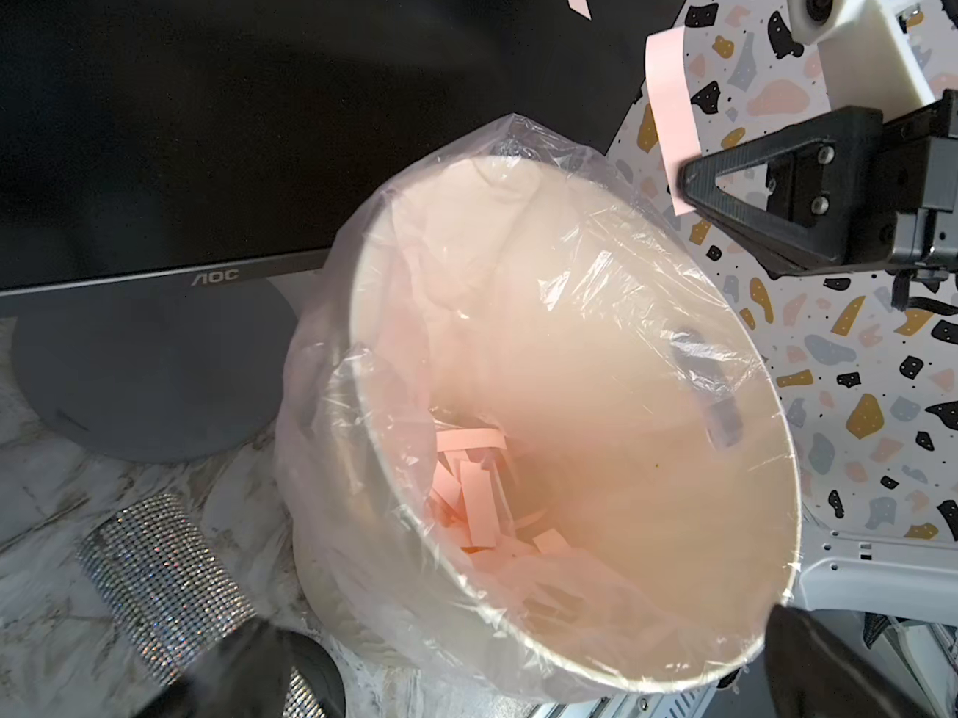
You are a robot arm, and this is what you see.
Could you tell me how far to the left or right the bag at (321,434) is from the fingers?
left by 7 cm
How much further along its pointing direction must the tool tip go to reach the level of the bag at (321,434)?
around 8 cm
